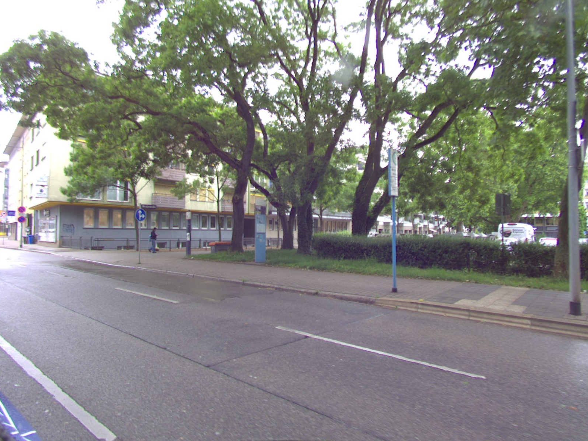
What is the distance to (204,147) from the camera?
24.0 meters

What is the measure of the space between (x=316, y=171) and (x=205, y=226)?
3357 cm

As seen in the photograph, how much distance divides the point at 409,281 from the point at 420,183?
10.8 m

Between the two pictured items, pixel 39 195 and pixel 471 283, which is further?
pixel 39 195

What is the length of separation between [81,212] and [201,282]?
26580mm

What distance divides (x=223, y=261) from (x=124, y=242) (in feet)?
74.4

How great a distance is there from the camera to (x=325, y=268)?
531 inches

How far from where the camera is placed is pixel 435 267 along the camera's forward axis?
1202 centimetres

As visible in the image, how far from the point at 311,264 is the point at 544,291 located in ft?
25.3

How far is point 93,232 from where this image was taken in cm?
3347

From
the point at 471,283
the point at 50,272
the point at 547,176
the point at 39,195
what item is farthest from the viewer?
the point at 547,176

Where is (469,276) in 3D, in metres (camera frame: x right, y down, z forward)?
(5.17, 1.61, 10.89)

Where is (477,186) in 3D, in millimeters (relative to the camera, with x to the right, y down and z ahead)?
(12399, -2198, 24905)

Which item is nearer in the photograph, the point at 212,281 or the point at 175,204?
the point at 212,281

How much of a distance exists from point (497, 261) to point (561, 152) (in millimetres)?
47918

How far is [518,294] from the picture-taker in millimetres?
8370

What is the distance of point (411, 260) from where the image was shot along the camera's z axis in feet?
46.1

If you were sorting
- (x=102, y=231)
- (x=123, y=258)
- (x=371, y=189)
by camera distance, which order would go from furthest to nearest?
(x=102, y=231) → (x=123, y=258) → (x=371, y=189)

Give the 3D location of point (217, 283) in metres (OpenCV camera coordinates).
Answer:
(-2.48, 1.97, 11.78)

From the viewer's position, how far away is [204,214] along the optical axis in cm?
4330

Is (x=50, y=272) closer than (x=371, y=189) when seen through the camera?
Yes

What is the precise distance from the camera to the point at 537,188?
50454 mm

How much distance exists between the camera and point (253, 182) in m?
22.2
